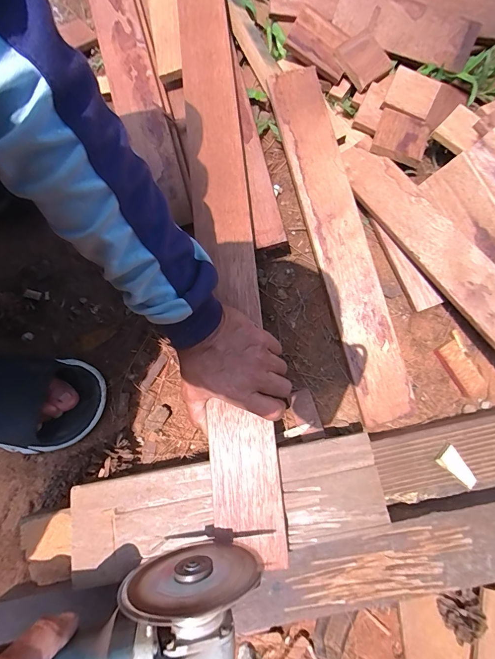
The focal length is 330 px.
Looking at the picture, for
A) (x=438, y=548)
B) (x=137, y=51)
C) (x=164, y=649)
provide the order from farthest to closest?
(x=137, y=51)
(x=438, y=548)
(x=164, y=649)

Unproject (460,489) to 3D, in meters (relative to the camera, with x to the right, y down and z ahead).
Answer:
(0.219, 0.164, 0.337)

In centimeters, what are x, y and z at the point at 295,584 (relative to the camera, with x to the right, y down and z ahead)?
(4.6, 24.7, 31.9)

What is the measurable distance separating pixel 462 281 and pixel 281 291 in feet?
0.693

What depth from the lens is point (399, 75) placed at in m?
0.438

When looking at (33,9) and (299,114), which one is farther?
(299,114)

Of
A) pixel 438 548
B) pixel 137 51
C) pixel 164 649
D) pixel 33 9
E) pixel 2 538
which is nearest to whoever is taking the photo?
pixel 33 9

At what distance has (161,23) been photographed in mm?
469

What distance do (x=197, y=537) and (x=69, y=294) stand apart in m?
0.332

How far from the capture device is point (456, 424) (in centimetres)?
35.1

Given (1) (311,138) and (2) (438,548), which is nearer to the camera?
(2) (438,548)

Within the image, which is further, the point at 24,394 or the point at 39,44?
the point at 24,394

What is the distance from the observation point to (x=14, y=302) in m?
0.422

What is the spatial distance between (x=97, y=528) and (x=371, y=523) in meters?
0.265

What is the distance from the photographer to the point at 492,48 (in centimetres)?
45.9

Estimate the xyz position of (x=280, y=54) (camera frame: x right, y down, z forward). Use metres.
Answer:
(0.048, -0.396, 0.473)

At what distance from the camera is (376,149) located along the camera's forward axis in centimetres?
42.4

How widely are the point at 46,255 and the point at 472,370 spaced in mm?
562

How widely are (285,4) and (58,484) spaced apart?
2.282 feet

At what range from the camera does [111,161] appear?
0.660 feet

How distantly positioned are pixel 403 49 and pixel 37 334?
63.8 centimetres

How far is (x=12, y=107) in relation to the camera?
166 millimetres

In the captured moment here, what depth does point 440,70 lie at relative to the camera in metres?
0.467
